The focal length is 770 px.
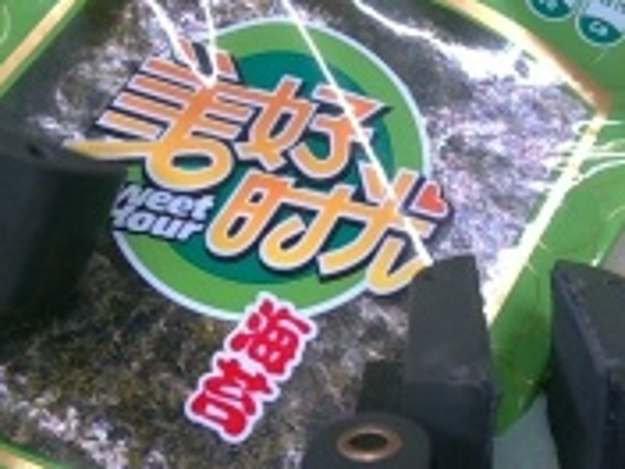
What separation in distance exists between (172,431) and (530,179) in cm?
6.6

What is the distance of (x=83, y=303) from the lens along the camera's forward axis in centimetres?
12.9

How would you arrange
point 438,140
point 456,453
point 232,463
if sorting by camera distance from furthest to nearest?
point 438,140, point 232,463, point 456,453

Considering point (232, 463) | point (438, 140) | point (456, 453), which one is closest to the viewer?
point (456, 453)

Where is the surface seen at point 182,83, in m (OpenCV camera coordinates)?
(-0.021, -0.026, 0.140)

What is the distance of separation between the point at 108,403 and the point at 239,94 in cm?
5.5

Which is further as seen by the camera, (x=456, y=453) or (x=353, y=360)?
(x=353, y=360)

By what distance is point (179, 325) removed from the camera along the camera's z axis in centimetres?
12.3

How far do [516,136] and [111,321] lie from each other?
7.1 centimetres

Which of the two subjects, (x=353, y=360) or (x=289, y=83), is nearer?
(x=353, y=360)

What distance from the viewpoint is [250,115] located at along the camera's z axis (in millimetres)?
136

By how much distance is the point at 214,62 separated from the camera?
0.141m

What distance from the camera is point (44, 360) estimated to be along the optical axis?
4.93 inches

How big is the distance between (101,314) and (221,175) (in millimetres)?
29

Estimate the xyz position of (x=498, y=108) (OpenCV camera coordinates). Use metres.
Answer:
(0.031, -0.021, 0.127)

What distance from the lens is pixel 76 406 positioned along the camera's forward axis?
0.120 m

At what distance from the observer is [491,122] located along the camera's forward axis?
126mm

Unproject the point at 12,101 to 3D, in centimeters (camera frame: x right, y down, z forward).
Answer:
(-4.9, -2.2, 14.1)

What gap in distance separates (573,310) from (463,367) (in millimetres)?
17

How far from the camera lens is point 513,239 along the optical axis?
11.6 cm

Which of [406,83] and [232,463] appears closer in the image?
[232,463]

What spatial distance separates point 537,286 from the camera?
0.330 ft

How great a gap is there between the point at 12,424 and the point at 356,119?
0.071 metres
